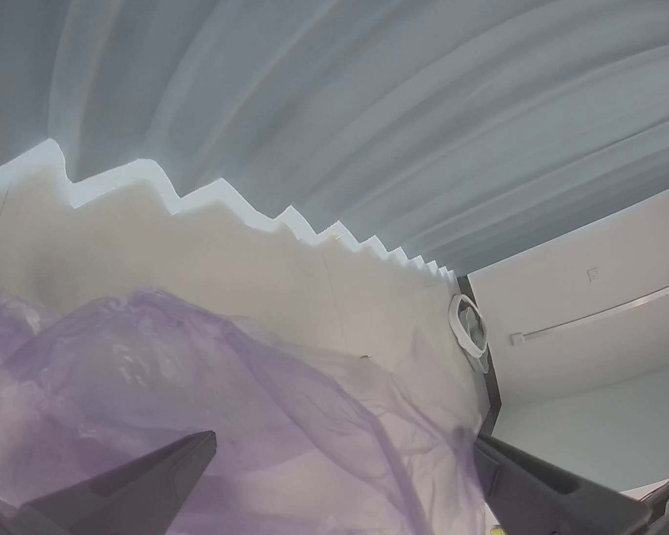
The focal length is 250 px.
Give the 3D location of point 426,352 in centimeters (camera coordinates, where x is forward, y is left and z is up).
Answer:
(106.2, -41.9, -37.5)

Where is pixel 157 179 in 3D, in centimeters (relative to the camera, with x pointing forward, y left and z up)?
(43.1, 34.5, 18.6)

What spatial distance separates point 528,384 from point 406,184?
66.02 inches

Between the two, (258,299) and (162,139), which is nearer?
(162,139)

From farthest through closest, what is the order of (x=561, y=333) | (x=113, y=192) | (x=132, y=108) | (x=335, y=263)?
(x=561, y=333)
(x=335, y=263)
(x=113, y=192)
(x=132, y=108)

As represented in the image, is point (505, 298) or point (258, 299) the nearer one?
point (258, 299)

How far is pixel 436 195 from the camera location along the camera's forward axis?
0.73 metres

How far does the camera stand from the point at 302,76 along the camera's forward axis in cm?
38.5

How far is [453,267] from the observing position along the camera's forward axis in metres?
1.52

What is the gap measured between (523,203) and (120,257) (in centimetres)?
122.7

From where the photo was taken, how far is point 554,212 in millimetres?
971

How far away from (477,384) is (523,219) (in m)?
1.08

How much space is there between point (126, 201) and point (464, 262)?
159.0 cm

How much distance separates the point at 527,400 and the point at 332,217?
1.85 meters

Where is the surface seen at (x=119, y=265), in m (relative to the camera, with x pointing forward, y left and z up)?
(0.382, 0.396, 0.019)

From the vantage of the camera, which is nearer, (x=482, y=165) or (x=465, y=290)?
(x=482, y=165)

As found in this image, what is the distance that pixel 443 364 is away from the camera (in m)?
1.15

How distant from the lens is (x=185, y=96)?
0.32 meters

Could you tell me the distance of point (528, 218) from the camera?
1005 mm

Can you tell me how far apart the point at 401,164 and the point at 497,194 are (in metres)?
0.41

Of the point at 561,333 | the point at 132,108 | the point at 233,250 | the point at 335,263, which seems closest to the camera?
the point at 132,108

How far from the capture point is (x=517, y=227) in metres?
1.08

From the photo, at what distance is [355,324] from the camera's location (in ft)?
2.67
